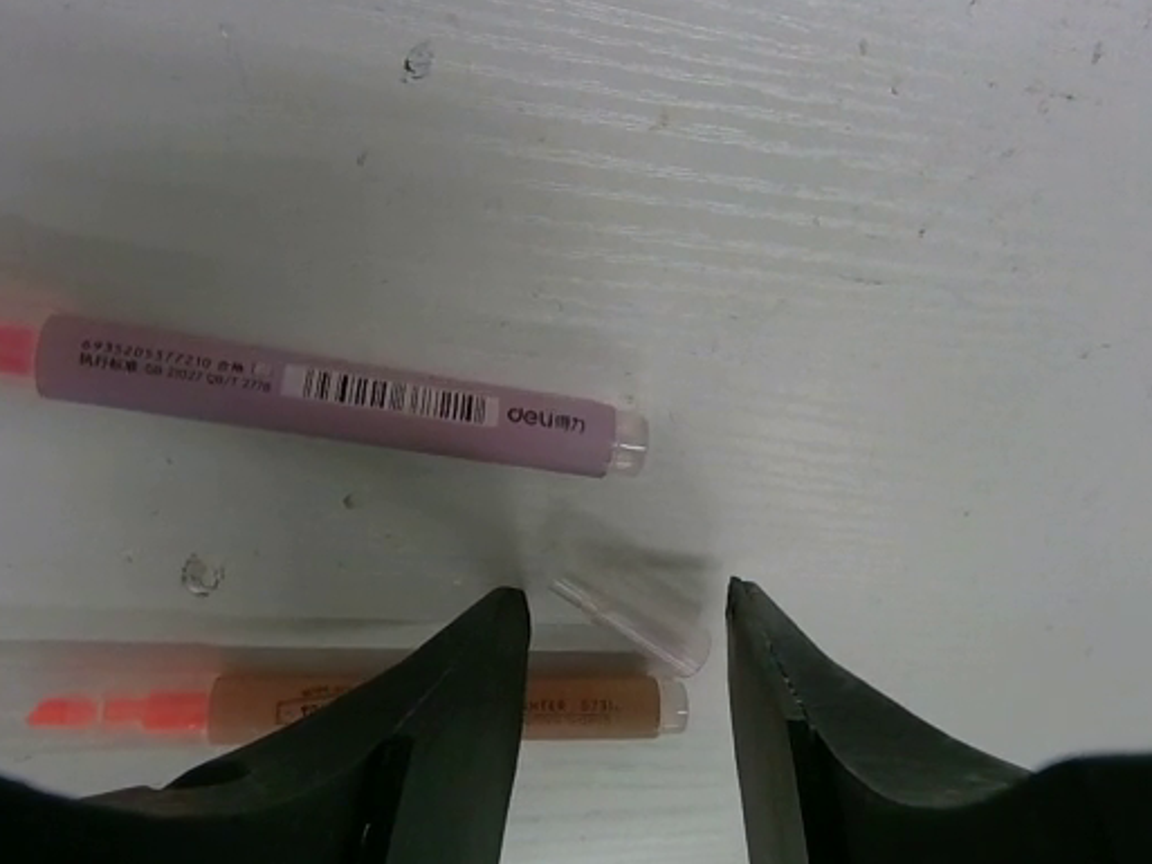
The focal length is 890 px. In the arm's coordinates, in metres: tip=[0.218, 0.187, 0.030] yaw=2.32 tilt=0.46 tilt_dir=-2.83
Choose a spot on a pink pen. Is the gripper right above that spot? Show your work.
Pink pen: at (81, 360)
Where the gripper would land: (620, 583)
Offset right in the picture ~ -0.068 m
Offset up in the picture ~ 0.050 m
Picture right, in the arm's axes = (cos(yaw), sin(yaw)) = (cos(2.32), sin(2.32)) = (-0.681, 0.732)
Picture up, in the arm's axes = (-sin(yaw), cos(yaw)) = (-0.732, -0.681)
Move = offset right * picture right + offset up * picture up = -0.068 * (-0.681, 0.732) + 0.050 * (-0.732, -0.681) = (0.010, -0.084) m
Goal = tip + move = (0.218, 0.187) + (0.010, -0.084) = (0.228, 0.103) m
Distance to move = sqrt(0.010**2 + (-0.084)**2) = 0.085 m
Lined up (within 0.02 m)? 0.085 >= 0.02, so no
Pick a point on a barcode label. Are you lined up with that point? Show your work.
Barcode label: at (311, 382)
Where the gripper would land: (620, 583)
Offset right in the picture ~ -0.042 m
Offset up in the picture ~ 0.044 m
Picture right, in the arm's axes = (cos(yaw), sin(yaw)) = (cos(2.32), sin(2.32)) = (-0.681, 0.732)
Picture up, in the arm's axes = (-sin(yaw), cos(yaw)) = (-0.732, -0.681)
Move = offset right * picture right + offset up * picture up = -0.042 * (-0.681, 0.732) + 0.044 * (-0.732, -0.681) = (-0.004, -0.061) m
Goal = tip + move = (0.218, 0.187) + (-0.004, -0.061) = (0.214, 0.126) m
Distance to move = sqrt((-0.004)**2 + (-0.061)**2) = 0.061 m
Lined up (within 0.02 m)? 0.061 >= 0.02, so no
